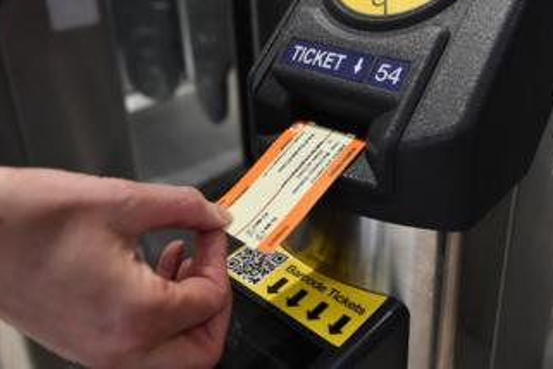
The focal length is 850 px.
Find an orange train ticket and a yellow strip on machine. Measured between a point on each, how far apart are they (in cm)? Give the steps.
Orange train ticket: pixel (288, 183), depth ≈ 36.1 cm
Yellow strip on machine: pixel (304, 293), depth ≈ 38.9 cm
Difference in the image plane ≈ 5.2 cm
Depth difference = 38.9 - 36.1 = 2.8 cm
Total distance = √(difference in the image plane² + depth difference²) = √(5.2² + 2.8²) = 5.9 cm
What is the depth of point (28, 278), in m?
0.311
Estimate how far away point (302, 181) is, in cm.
35.8
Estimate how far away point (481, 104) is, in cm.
33.7
